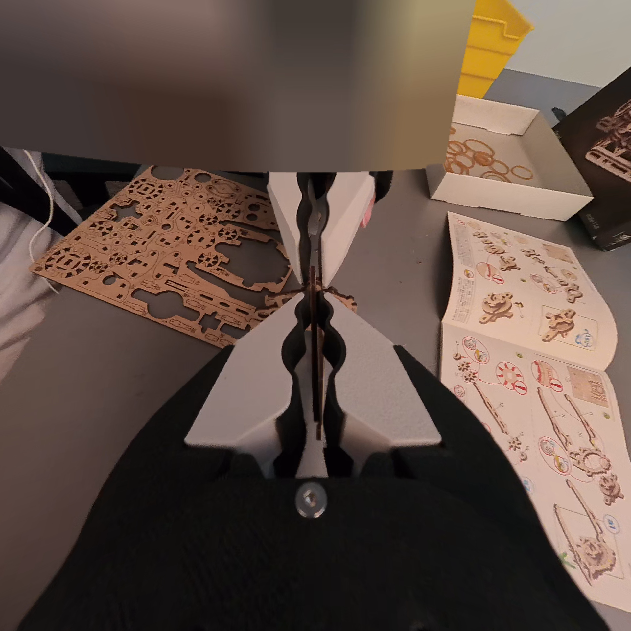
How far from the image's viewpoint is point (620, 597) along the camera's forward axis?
0.152 metres

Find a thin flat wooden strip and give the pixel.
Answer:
(315, 358)

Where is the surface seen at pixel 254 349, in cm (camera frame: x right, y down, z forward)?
(-2.1, 1.2, 9.3)

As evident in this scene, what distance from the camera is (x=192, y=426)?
0.222 ft

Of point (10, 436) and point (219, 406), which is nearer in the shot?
point (219, 406)

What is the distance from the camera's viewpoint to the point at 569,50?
81.45 inches

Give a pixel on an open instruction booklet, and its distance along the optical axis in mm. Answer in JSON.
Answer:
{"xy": [529, 341], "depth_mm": 224}

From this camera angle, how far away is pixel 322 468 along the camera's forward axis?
6.52 inches

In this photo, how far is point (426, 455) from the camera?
2.41 inches

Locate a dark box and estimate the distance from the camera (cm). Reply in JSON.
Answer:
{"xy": [607, 153], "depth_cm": 29.4}

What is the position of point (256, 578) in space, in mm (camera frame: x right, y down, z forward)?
(-9, 41, 41)

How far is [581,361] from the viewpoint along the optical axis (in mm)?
223

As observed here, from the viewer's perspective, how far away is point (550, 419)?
0.647ft

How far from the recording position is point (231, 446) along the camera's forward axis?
2.50 inches

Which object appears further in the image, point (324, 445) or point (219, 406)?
point (324, 445)

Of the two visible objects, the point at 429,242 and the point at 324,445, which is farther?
the point at 429,242

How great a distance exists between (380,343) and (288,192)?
0.360 feet

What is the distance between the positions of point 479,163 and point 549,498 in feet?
1.217

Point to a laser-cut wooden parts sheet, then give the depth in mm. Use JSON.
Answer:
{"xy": [164, 259], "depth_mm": 220}

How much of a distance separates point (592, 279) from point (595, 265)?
1.03 inches

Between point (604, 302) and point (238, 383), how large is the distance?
327 millimetres
